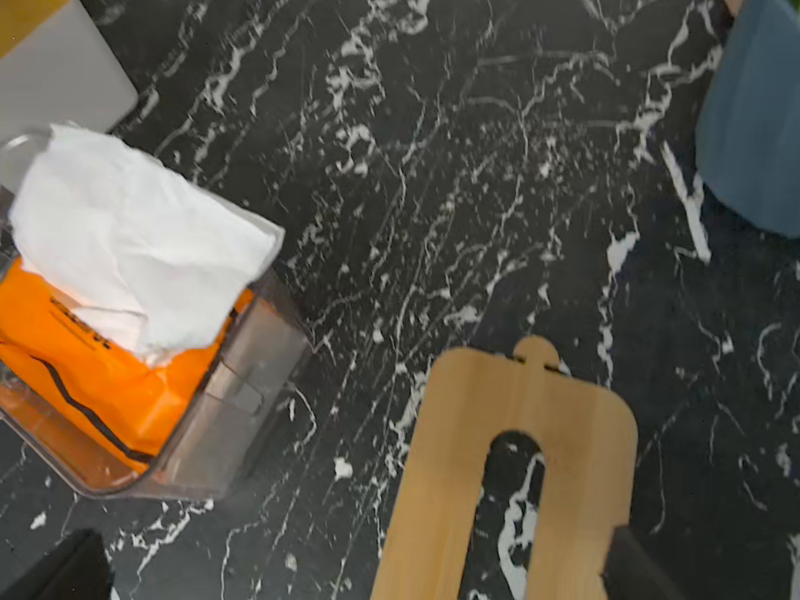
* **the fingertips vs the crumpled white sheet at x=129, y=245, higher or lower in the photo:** Lower.
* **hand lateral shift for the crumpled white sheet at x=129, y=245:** 10.9 centimeters left.
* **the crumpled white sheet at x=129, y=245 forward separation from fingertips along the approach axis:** 15.6 centimeters.
